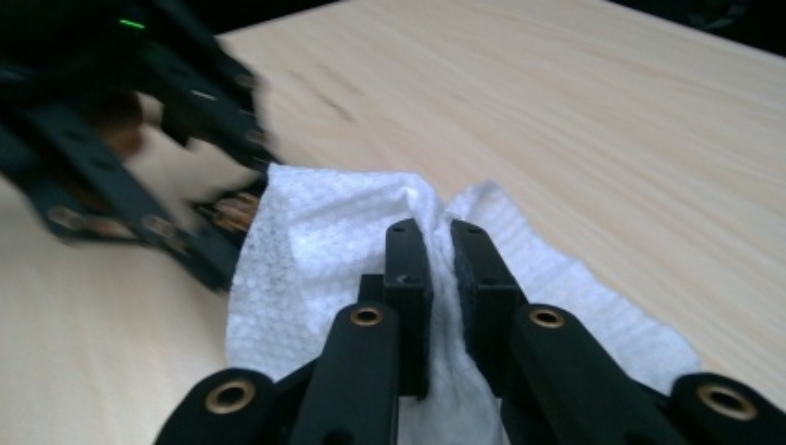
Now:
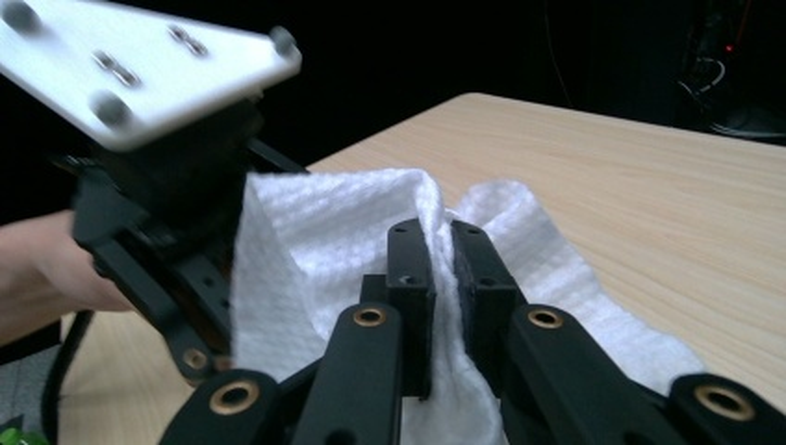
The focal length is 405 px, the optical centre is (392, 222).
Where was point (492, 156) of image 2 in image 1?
[516, 44]
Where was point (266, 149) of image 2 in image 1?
moved
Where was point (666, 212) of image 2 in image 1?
[734, 144]
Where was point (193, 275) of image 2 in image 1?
moved
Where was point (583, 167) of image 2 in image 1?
[630, 75]
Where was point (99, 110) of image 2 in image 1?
out of view
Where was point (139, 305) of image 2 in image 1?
moved
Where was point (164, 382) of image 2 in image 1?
[45, 283]
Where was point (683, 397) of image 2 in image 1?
on the gripper
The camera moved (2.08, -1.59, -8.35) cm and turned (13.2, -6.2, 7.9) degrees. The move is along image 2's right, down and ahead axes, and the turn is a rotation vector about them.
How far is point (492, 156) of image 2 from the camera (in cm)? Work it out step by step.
In image 1: (516, 44)
Lens distortion: small
Without the rotation = (516, 44) rotated by (-13.2, 6.2, -7.9) degrees = (536, 125)
Disparity in x = 536 − 492 = 44 px
Pixels from centre = 536 − 392 = 144 px
Depth = (focal length × move right − pixels from centre × move ahead) ÷ disparity = (405 × 2.08 − 144 × (-8.35)) ÷ 44 = (842.4 − (-1202.4)) ÷ 44 = 2044.8 ÷ 44 = 46.5 cm
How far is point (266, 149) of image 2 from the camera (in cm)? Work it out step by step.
In image 1: it moved, so can't triangulate
Depth by eye ≈ 17.2 cm
